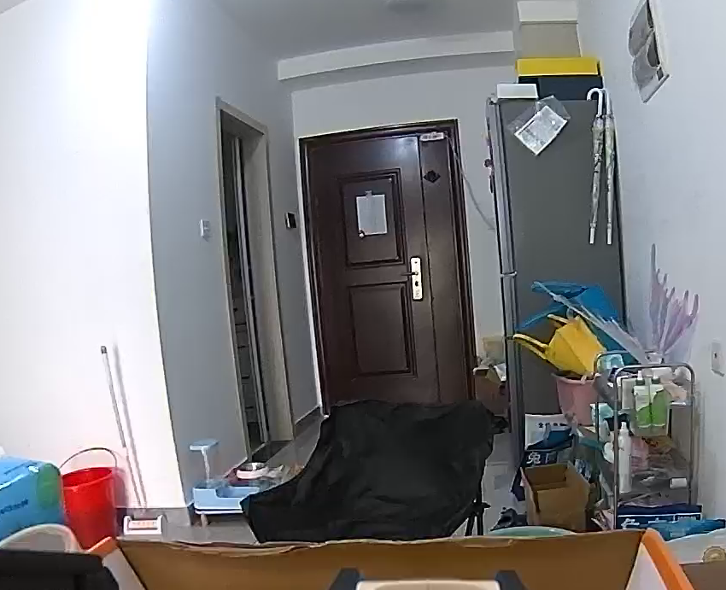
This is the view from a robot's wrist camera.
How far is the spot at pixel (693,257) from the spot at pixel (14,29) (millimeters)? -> 3263 millimeters
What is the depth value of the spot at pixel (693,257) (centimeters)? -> 168.5 centimeters
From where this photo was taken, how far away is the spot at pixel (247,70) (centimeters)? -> 393.3 centimeters
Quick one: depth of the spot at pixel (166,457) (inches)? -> 103.6 inches
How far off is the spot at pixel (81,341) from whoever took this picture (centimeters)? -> 268.8 centimeters
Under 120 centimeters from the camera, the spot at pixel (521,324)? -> no
